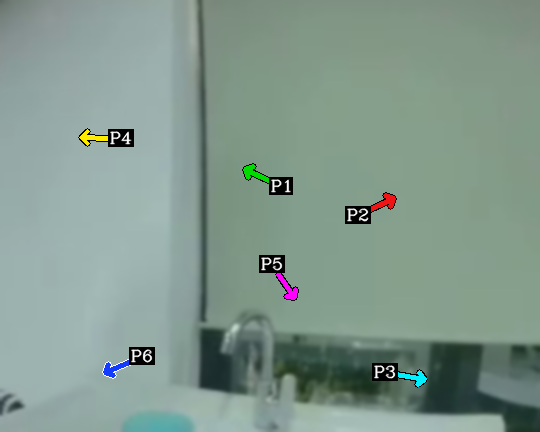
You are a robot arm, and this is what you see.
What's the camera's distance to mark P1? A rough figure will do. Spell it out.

Ninety-four centimetres

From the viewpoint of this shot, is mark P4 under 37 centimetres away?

No

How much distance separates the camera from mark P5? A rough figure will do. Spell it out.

Eighty-four centimetres

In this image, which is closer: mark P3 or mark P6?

Mark P6

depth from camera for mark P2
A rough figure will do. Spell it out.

Eighty-six centimetres

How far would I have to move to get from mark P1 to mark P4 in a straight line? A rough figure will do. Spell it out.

Fifty-one centimetres

